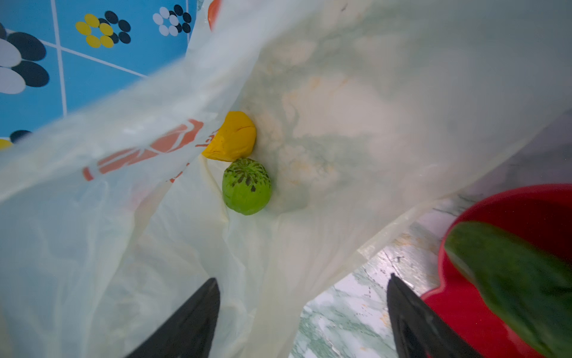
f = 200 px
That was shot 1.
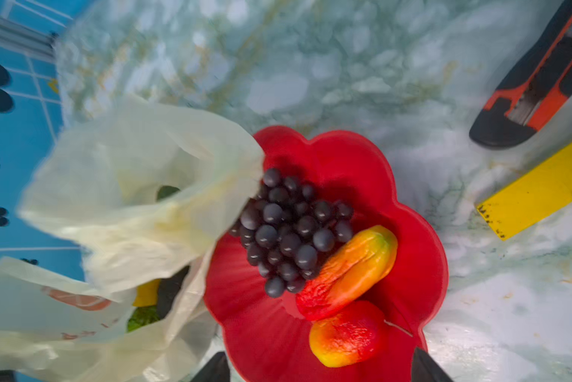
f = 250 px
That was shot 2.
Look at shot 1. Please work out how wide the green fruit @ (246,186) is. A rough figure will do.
0.06 meters
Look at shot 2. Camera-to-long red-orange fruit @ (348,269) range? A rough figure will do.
0.21 meters, roughly.
